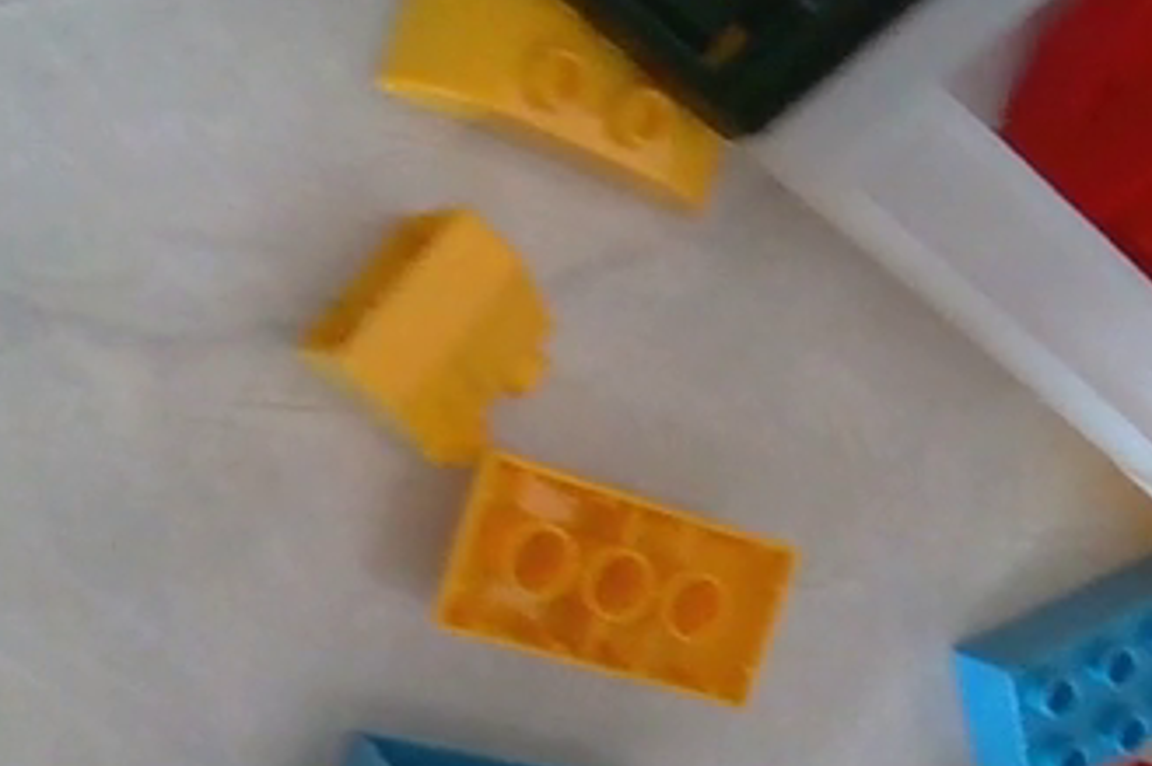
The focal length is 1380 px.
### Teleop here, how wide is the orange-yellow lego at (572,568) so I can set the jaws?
3.0 cm

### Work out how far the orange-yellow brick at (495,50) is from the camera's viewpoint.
22.5 cm

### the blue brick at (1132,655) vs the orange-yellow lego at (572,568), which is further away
the blue brick

